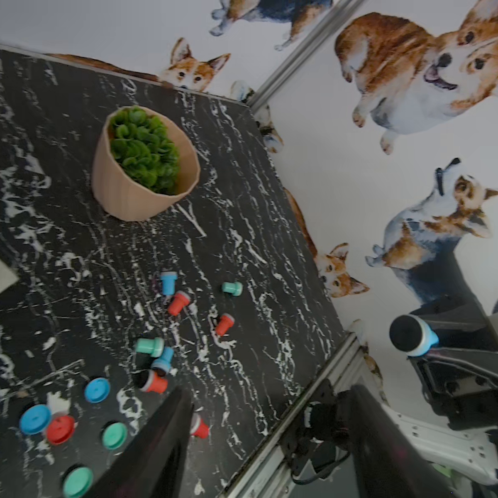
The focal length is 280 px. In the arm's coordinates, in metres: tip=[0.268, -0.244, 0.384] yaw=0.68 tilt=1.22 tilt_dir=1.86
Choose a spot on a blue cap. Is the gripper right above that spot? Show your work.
Blue cap: pixel (36, 419)
Spot straight below the gripper: (33, 425)
Offset right in the image ≈ 0.001 m
Offset up in the image ≈ 0.006 m
Image right, in the arm's axes = (cos(yaw), sin(yaw)) = (cos(0.68), sin(0.68)) = (0.778, 0.629)
Image up, in the arm's axes = (-sin(yaw), cos(yaw)) = (-0.629, 0.778)
Move = offset right * image right + offset up * image up = 0.001 * (0.778, 0.629) + 0.006 * (-0.629, 0.778) = (-0.003, 0.005) m
New position = tip + move = (0.268, -0.244) + (-0.003, 0.005) = (0.265, -0.239) m
Distance to move = sqrt((-0.003)^2 + 0.005^2) = 0.006 m
Lined up (within 0.02 m)? 0.006 < 0.02, so yes
